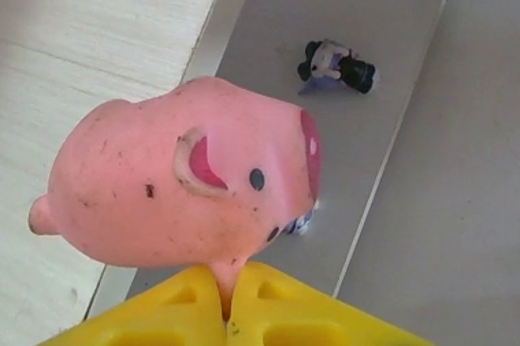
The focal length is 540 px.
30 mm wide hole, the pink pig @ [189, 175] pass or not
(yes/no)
no
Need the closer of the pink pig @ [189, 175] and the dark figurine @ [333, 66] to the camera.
That would be the pink pig.
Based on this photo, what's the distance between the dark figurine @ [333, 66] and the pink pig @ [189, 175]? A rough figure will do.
About 330 mm, straight-line.
